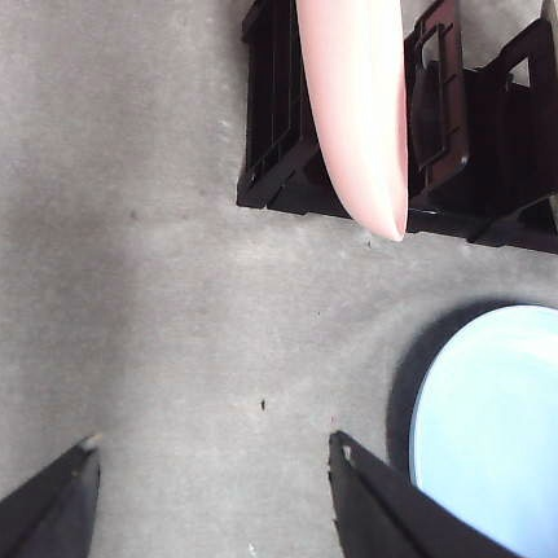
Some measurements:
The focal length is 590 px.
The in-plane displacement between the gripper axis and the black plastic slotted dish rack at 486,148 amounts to 17.0 centimeters to the right and 3.7 centimeters up.
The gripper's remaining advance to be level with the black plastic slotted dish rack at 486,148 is 28.1 centimeters.
